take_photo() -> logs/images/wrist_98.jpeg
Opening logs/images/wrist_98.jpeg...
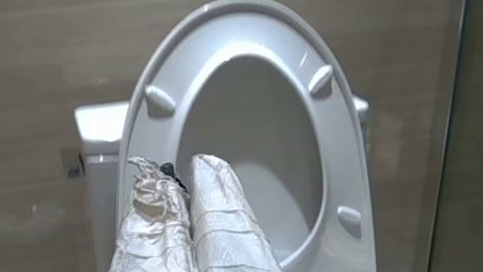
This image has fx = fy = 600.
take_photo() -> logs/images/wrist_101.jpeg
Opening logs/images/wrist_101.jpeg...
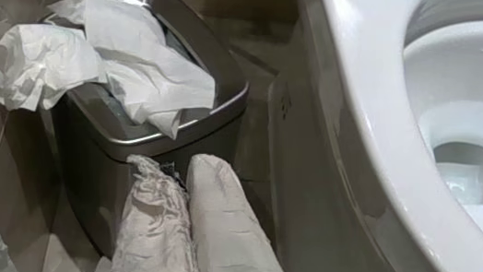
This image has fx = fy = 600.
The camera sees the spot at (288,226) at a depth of 85.8 centimetres.
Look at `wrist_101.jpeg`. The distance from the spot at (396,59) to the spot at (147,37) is 28.1 centimetres.
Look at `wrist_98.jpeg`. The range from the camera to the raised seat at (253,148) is 86.7 centimetres.
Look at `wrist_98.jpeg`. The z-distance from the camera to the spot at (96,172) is 82.0 centimetres.
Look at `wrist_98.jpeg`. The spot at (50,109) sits 104.0 centimetres from the camera.
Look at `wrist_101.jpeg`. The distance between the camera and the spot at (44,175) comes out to 79.2 centimetres.
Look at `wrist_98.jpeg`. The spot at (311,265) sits 90.5 centimetres from the camera.
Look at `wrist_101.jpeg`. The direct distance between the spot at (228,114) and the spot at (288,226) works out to 28.4 centimetres.
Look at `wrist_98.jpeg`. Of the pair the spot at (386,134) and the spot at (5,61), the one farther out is the spot at (386,134).
